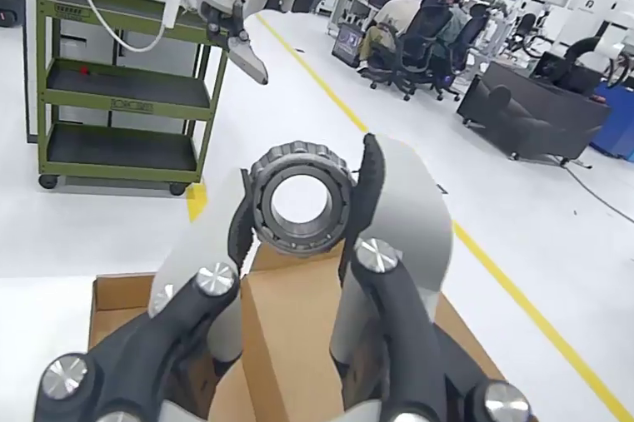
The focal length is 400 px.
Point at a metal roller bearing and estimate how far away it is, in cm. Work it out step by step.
Location: (286, 160)
Opposite edges: (301, 141), (301, 255)
Size in the image = 255 − 141 = 114 px
Actual size ≈ 3.7 cm
Distance = focal length × actual size ÷ size in the image = 400 × 3.7 ÷ 114 = 13.0 cm
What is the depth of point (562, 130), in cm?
286.0
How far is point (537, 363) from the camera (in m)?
1.47
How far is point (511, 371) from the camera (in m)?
1.41
